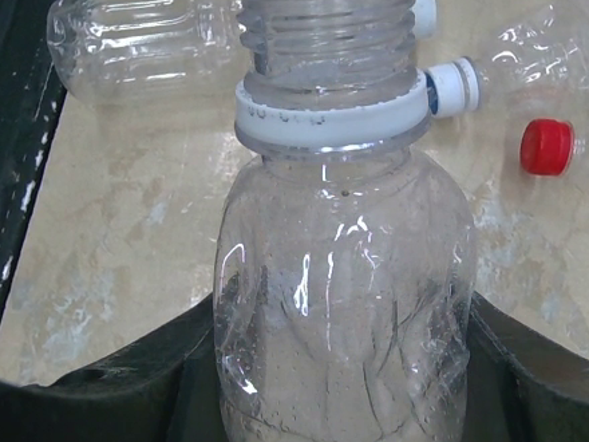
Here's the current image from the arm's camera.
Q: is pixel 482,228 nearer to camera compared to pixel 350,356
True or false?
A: false
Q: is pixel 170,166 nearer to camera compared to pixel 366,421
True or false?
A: false
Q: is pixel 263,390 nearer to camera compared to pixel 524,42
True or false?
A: true
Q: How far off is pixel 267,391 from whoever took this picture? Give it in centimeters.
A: 9.5 cm
